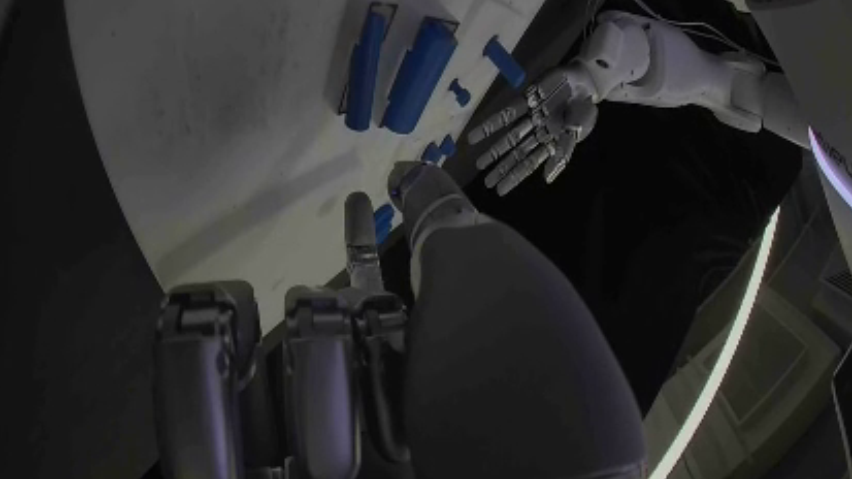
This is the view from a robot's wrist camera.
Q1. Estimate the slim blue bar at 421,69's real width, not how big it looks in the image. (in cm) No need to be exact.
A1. 2 centimeters

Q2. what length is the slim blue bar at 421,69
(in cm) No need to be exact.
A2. 6 centimeters

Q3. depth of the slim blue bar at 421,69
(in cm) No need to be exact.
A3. 16 centimeters

